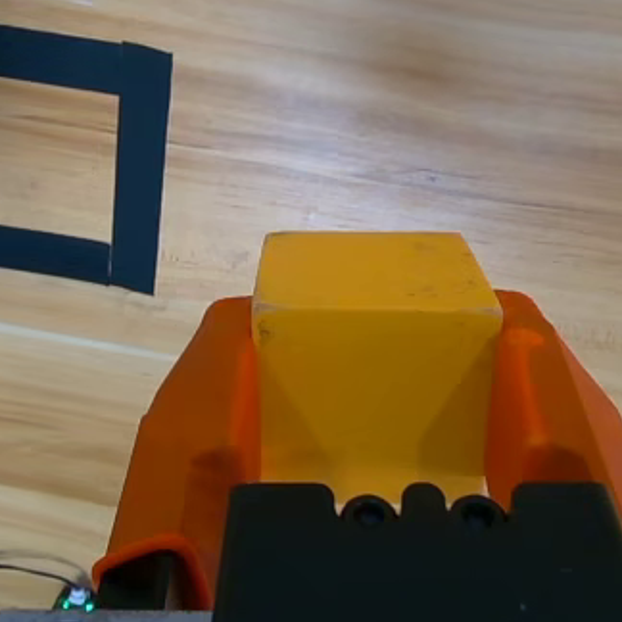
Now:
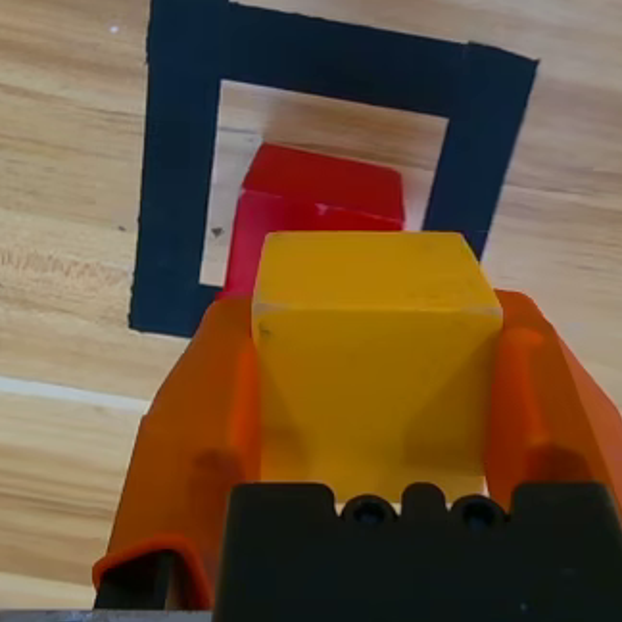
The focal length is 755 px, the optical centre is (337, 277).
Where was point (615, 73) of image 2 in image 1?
[226, 61]
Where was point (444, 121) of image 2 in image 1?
[116, 98]
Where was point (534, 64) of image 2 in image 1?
[170, 55]
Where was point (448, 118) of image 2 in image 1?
[118, 95]
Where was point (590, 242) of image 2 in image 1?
[236, 187]
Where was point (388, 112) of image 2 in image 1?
[78, 92]
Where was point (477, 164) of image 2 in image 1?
[145, 128]
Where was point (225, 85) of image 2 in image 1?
out of view
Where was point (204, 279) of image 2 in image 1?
out of view
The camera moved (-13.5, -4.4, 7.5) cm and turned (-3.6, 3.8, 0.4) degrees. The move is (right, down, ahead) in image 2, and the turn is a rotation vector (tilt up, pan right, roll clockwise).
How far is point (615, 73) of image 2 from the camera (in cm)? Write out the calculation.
Match in image 1: (226, 61)
Lens distortion: small
With the camera's turn undone = (226, 61) rotated by (3.6, -3.8, -0.4) degrees = (170, 7)
Parallax in x = 170 - 615 = -445 px
Pixels from centre = 170 - 337 = -167 px
Depth = (focal length * move right - pixels from centre * move ahead) / parallax = (755 * (-13.5) - (-167) * 7.5) / (-445) = (-10192.5 - (-1252.5)) / (-445) = -8940 / (-445) = 20.1 cm
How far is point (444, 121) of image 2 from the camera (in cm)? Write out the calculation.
Match in image 1: (116, 98)
Lens distortion: small
With the camera's turn undone = (116, 98) rotated by (3.6, -3.8, -0.4) degrees = (55, 44)
Parallax in x = 55 - 444 = -389 px
Pixels from centre = 55 - 337 = -282 px
Depth = (focal length * move right - pixels from centre * move ahead) / parallax = (755 * (-13.5) - (-282) * 7.5) / (-389) = (-10192.5 - (-2115)) / (-389) = -8077.5 / (-389) = 20.8 cm
